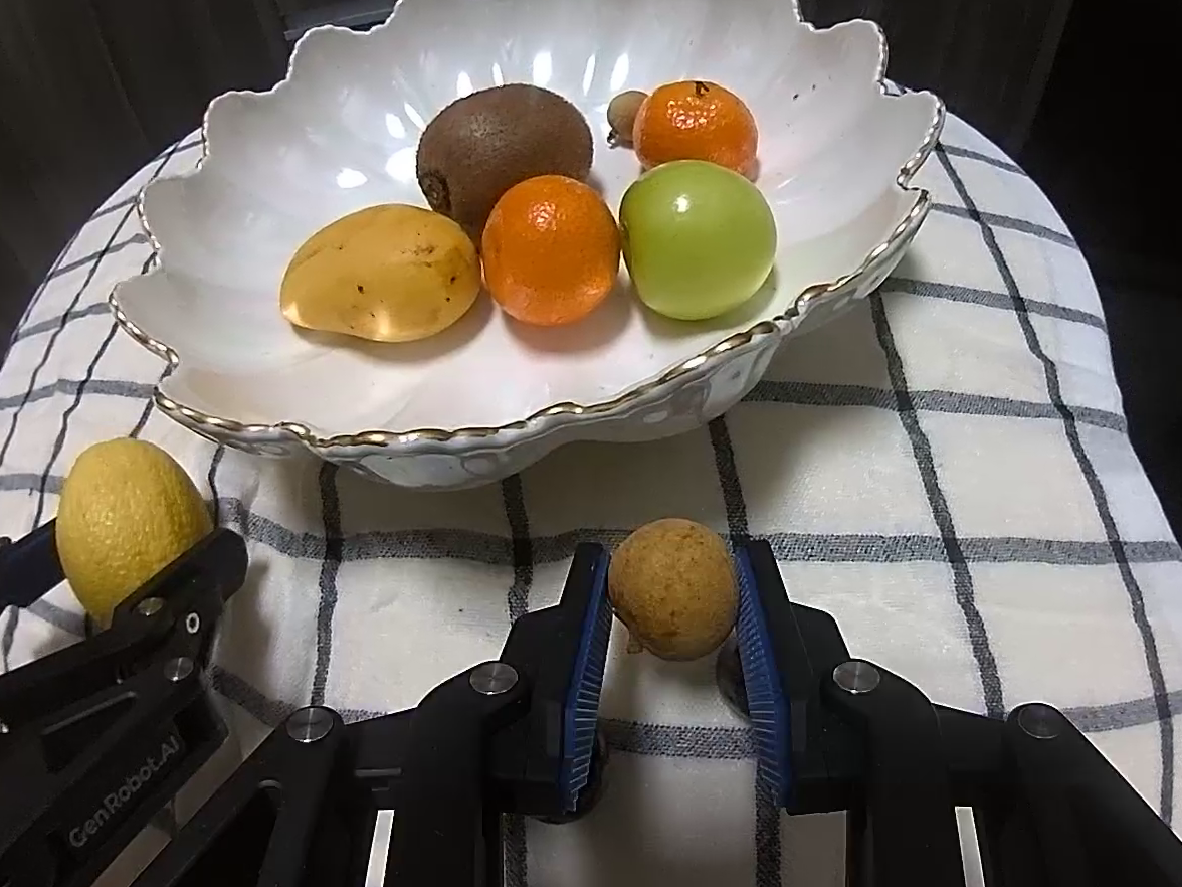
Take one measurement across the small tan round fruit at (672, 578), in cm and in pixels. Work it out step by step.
Actual span ~ 2.6 cm
Opposite edges: (672, 518), (672, 661)
Apparent span = 661 - 518 = 143 px
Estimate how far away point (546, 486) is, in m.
0.174
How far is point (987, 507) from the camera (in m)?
0.167
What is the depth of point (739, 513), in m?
0.169
